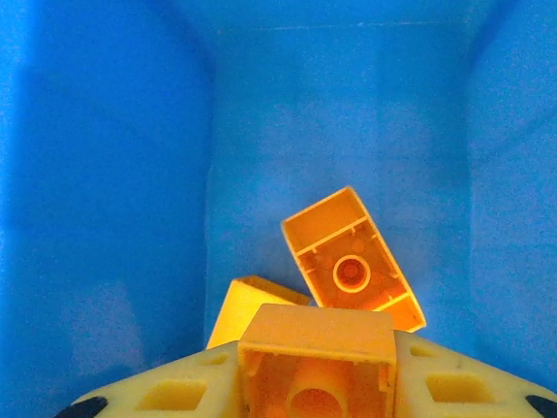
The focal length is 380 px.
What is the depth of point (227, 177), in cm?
18.6
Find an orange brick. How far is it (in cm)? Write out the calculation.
Location: (317, 368)
Edges: (238, 374), (395, 374)
Size in pixels = 395 - 238 = 157 px
Physical size ≈ 3.1 cm
Distance = focal length × physical size / size in pixels = 380 × 3.1 / 157 = 7.5 cm
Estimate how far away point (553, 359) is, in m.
0.11
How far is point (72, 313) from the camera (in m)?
0.10
